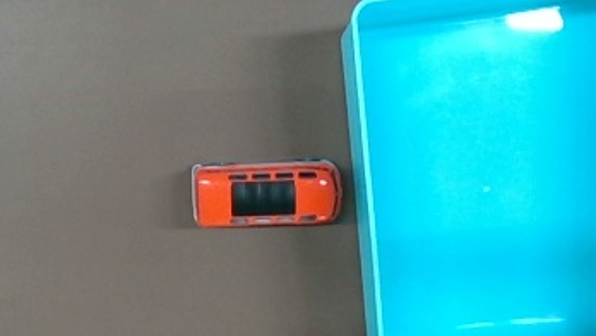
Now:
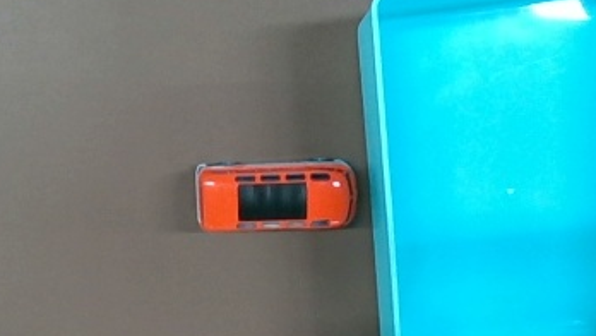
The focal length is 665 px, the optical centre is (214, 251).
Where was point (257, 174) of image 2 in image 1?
[249, 172]
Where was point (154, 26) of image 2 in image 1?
[153, 37]
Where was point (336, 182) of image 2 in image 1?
[322, 180]
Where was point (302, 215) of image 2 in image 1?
[291, 210]
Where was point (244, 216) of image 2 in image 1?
[236, 212]
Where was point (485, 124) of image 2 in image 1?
[461, 126]
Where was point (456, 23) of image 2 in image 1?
[432, 33]
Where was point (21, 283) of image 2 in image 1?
[28, 278]
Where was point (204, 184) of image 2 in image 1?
[200, 183]
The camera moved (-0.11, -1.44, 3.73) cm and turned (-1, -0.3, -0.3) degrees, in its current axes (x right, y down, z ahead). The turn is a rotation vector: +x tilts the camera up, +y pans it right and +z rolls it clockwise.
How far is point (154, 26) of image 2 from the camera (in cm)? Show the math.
In image 1: (153, 37)
Lens distortion: small
With the camera's turn undone = (153, 37) rotated by (1, 0.3, 0.3) degrees = (157, 24)
Parallax in x = 157 − 154 = 3 px, too small to triangulate
Estimated depth ≈ 50.8 cm
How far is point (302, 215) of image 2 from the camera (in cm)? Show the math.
In image 1: (291, 210)
Lens distortion: small
With the camera's turn undone = (291, 210) rotated by (1, 0.3, 0.3) degrees = (295, 199)
Parallax in y = 199 − 215 = -16 px
Pixels from centre = 199 − 251 = -52 px
Depth = (focal length × move down − pixels from centre × move ahead) ÷ parallax = (665 × (-1.44) − (-52) × 3.73) ÷ (-16) = (-957.6 − (-193.96)) ÷ (-16) = -763.64 ÷ (-16) = 47.7 cm
